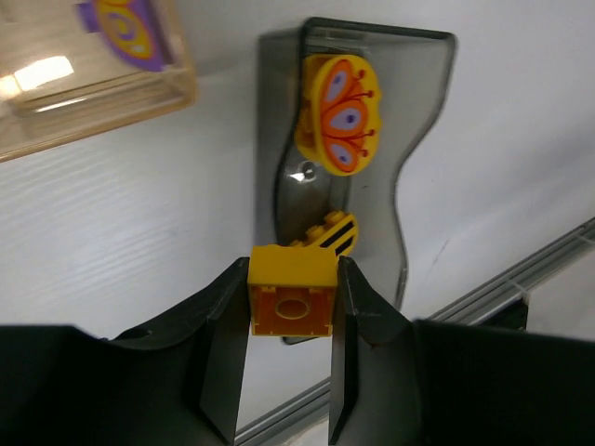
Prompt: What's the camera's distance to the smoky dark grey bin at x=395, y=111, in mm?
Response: 244

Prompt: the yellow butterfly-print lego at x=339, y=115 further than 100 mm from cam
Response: yes

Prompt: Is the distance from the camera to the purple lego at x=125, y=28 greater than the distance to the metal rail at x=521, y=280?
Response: no

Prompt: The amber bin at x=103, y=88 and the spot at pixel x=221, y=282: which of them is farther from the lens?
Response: amber bin at x=103, y=88

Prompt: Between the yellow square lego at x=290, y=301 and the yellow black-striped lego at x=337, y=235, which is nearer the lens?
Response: yellow square lego

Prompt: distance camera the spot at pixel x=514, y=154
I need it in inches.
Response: 12.3

